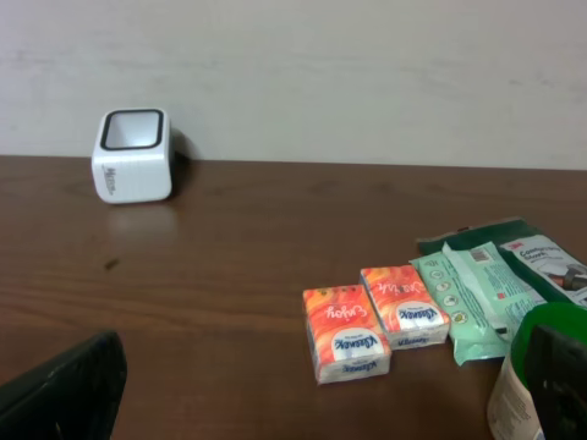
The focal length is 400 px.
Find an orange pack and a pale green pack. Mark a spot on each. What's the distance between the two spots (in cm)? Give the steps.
Orange pack: at (350, 347), depth ≈ 27.6 cm
Pale green pack: at (486, 298), depth ≈ 32.4 cm
Offset across the image ≈ 11.8 cm
Depth offset = 32.4 - 27.6 = 4.8 cm
Total distance = √(offset across the image² + depth offset²) = √(11.8² + 4.8²) = 12.7 cm
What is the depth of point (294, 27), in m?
0.53
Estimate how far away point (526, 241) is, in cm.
41.6
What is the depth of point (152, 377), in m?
0.28
